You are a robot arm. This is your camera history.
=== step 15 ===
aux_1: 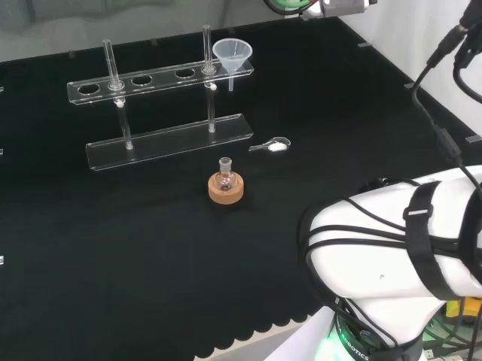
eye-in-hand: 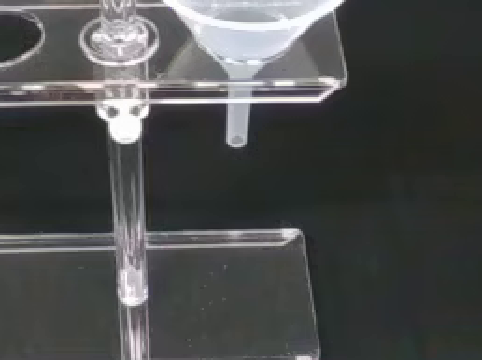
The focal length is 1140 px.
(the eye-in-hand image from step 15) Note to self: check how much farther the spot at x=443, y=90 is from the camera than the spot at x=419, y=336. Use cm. 15.3 cm
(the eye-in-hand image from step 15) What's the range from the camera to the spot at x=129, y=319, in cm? 62.1 cm
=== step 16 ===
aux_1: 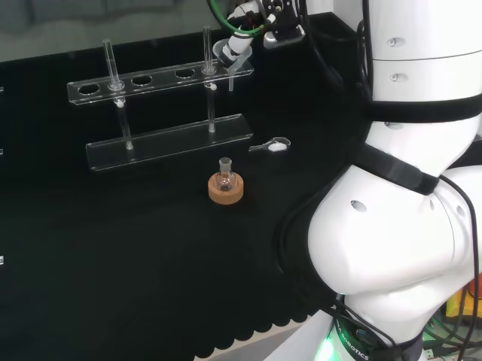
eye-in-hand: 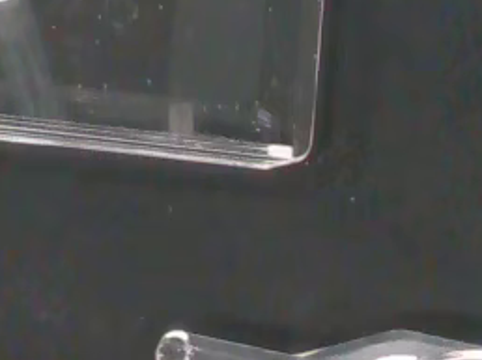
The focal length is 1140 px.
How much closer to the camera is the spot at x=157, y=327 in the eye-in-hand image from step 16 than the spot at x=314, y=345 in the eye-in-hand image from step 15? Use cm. 30.2 cm
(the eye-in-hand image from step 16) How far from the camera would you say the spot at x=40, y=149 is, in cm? 32.8 cm
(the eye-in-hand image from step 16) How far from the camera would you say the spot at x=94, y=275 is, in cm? 31.7 cm
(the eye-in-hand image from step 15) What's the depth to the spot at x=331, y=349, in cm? 61.4 cm
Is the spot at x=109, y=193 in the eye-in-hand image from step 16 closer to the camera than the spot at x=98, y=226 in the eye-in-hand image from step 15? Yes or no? yes
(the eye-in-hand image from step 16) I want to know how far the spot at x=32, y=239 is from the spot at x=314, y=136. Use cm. 8.6 cm
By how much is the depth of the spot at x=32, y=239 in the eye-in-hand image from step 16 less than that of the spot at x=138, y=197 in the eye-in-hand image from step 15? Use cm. 25.3 cm
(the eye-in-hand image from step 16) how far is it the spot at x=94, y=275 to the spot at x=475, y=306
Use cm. 10.5 cm
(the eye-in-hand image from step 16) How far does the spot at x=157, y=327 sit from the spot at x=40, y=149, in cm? 6.2 cm
